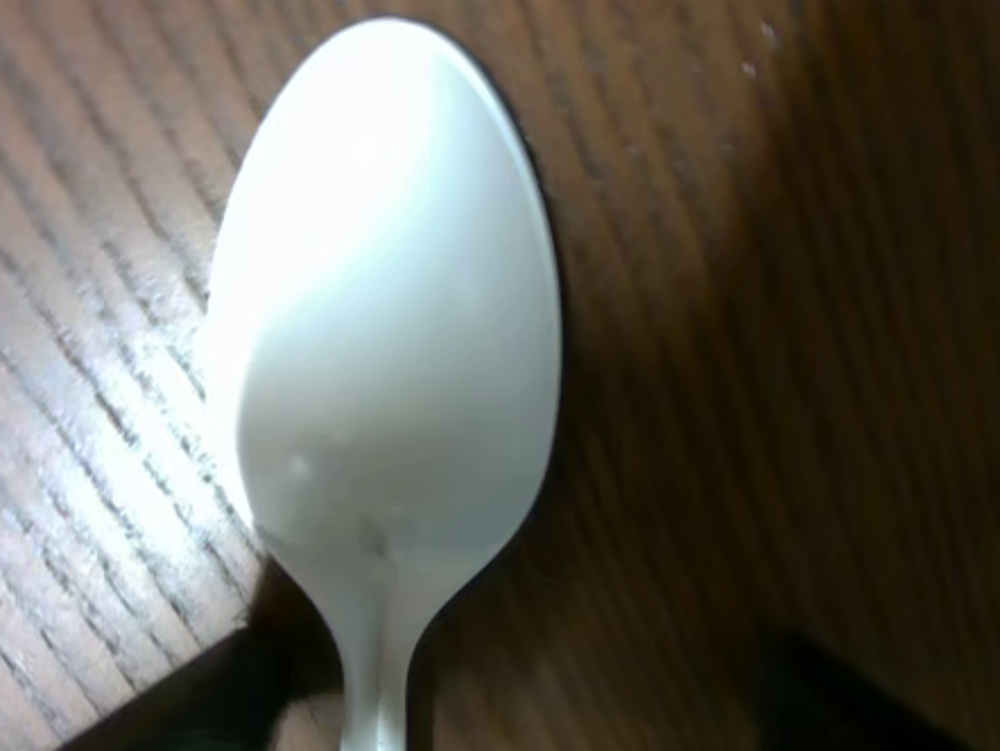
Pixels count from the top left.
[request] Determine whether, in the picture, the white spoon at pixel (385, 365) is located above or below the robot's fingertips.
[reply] above
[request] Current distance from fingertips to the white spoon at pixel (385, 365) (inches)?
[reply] approx 1.7 in
